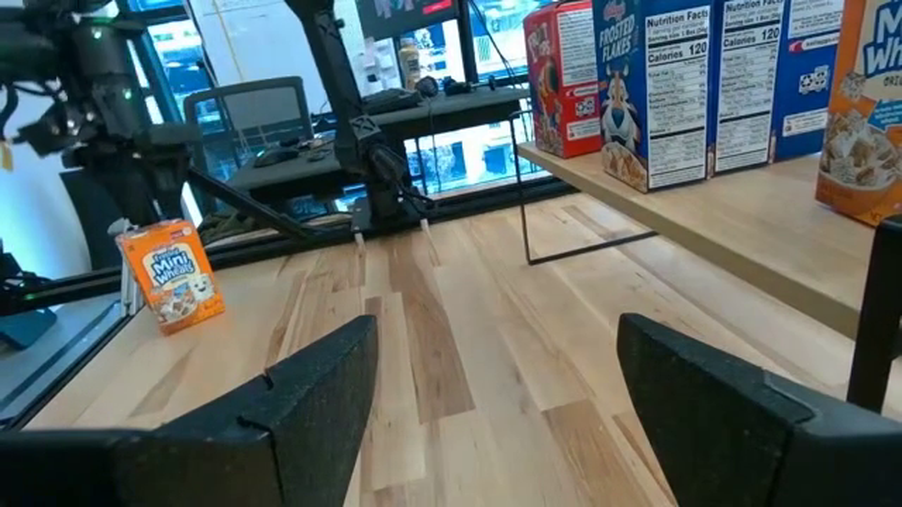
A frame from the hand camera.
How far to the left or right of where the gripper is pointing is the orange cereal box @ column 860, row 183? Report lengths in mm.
164 mm to the right
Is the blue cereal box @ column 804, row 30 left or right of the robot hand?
Right
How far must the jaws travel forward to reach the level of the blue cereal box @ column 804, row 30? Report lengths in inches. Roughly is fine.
Approximately 8 in
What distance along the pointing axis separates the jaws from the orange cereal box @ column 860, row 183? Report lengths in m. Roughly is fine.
Approximately 0.10 m
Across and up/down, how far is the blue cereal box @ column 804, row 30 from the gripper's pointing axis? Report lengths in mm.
190 mm to the right, then 85 mm up
